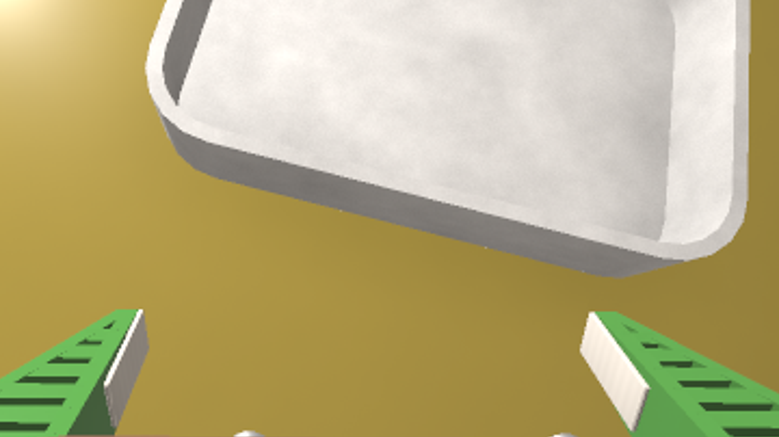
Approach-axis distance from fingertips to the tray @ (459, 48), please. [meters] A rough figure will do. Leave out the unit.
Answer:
0.19
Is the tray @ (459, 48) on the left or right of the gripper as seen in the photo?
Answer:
right
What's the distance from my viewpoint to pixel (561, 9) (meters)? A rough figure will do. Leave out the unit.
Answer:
0.29
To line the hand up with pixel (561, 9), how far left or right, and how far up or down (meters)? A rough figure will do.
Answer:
right by 0.12, then up by 0.04
